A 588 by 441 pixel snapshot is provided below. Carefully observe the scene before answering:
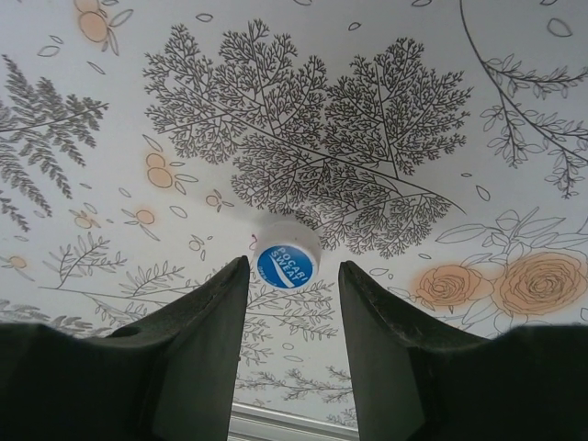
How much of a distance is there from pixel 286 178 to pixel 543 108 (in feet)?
0.32

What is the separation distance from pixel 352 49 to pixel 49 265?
0.19 meters

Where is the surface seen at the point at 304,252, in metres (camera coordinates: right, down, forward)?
(0.004, 0.014, 0.149)

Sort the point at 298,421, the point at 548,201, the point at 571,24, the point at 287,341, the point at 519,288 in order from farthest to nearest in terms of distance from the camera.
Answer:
1. the point at 298,421
2. the point at 287,341
3. the point at 519,288
4. the point at 548,201
5. the point at 571,24

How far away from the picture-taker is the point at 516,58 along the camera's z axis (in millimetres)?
118

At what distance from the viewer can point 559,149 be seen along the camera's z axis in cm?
13.2

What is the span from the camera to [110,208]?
169 millimetres

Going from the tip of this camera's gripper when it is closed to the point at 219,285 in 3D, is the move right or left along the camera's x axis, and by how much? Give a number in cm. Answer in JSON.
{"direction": "left", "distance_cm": 2.2}

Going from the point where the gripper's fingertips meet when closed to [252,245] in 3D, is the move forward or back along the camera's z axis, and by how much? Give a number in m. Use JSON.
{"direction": "forward", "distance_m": 0.022}

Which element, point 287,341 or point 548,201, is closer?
point 548,201

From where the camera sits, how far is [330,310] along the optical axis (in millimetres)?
189

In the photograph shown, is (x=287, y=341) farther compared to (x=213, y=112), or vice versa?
(x=287, y=341)

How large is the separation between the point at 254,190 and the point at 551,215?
123 millimetres

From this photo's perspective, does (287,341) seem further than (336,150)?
Yes

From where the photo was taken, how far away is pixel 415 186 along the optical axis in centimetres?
14.6

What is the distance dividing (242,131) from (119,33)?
54 mm

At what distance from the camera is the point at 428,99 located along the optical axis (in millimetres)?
128

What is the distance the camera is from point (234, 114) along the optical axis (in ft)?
0.45

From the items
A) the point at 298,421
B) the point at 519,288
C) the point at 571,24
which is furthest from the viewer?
the point at 298,421

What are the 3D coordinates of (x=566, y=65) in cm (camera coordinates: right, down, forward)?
(8.9, -5.0, 11.7)

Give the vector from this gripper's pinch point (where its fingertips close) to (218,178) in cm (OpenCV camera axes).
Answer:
(-3.1, -3.6, 0.5)

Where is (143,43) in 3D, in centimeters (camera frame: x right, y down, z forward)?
(-5.4, -6.3, 12.8)

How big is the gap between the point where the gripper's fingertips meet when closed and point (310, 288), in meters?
0.04

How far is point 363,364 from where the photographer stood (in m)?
0.09

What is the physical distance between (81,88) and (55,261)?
10.2cm

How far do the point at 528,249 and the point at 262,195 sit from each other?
4.64 inches

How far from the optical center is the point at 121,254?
0.18 meters
